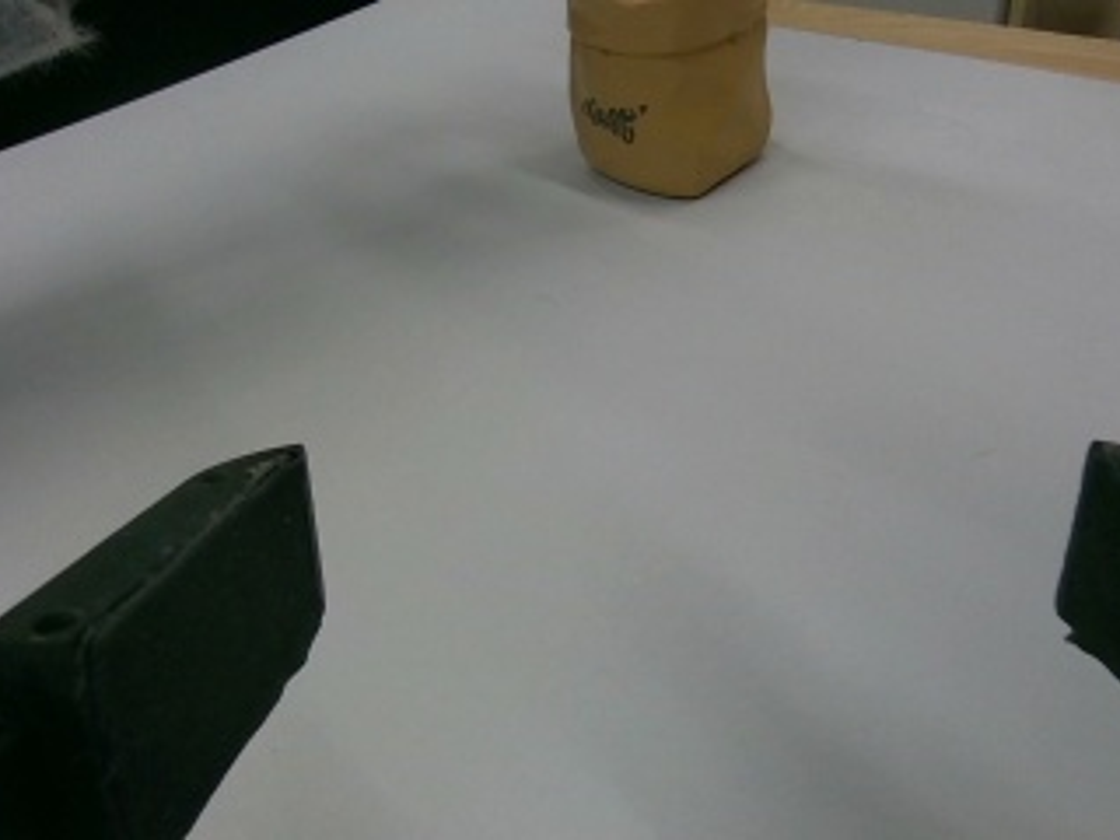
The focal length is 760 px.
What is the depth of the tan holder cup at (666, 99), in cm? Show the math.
Actual size ≈ 7.8 cm
Opposite edges: (572, 99), (768, 99)
Size in the image = 768 - 572 = 196 px
Depth = focal length × actual size / size in the image = 760 × 7.8 / 196 = 30.2 cm
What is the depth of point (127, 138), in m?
0.476
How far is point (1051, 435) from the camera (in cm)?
19.4
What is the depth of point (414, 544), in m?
0.203
